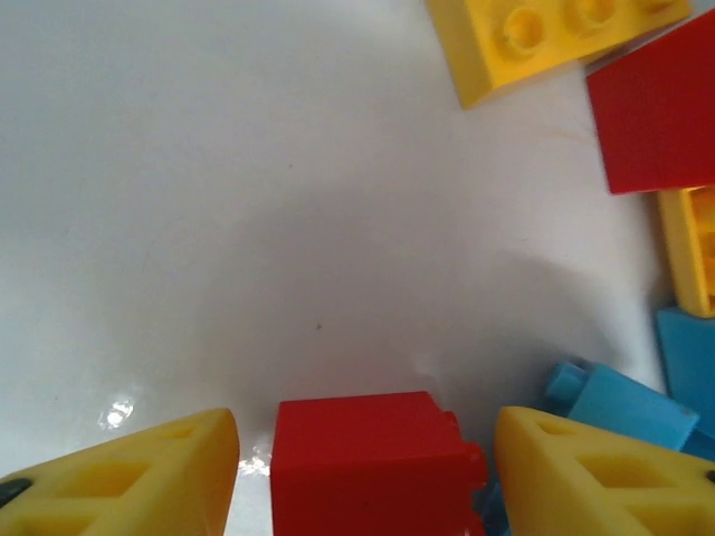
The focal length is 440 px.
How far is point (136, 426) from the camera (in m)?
0.107
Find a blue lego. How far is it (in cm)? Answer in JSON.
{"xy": [589, 393], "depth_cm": 9.2}
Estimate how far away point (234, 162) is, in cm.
10.4
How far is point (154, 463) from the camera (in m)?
0.070
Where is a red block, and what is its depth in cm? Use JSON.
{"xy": [381, 463], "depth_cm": 7.8}
